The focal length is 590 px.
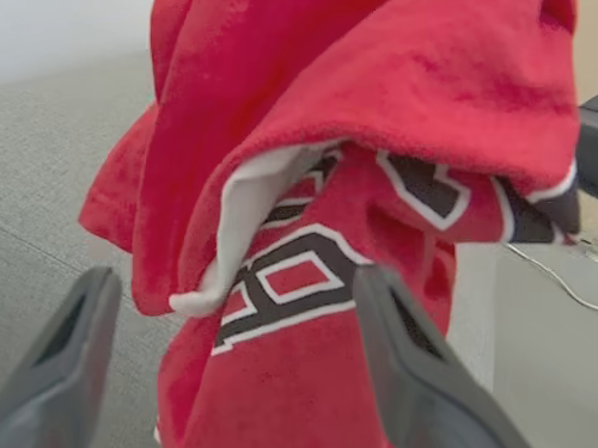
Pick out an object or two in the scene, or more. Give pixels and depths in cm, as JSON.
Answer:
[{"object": "garment", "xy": [342, 57], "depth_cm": 14.2}]

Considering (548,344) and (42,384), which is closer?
(42,384)

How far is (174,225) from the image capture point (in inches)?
6.75

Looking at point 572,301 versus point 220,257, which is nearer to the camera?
point 220,257

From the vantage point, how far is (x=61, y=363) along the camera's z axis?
78mm

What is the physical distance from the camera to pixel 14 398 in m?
0.072

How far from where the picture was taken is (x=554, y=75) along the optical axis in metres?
0.152

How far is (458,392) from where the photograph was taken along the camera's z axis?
0.076 meters

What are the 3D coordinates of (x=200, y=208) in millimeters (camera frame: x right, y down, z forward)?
(-26, -4, 149)

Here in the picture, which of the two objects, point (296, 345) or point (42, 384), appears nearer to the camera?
point (42, 384)

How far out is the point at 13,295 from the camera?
1.267 feet

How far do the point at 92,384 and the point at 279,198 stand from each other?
80 mm

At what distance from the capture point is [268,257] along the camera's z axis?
153 millimetres

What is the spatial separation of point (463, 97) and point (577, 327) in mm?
1297

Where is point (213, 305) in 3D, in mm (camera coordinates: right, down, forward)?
(-24, 23, 161)

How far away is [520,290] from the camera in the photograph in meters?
1.353

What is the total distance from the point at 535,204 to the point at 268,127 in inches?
2.75

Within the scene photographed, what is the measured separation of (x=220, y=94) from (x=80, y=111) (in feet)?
1.332
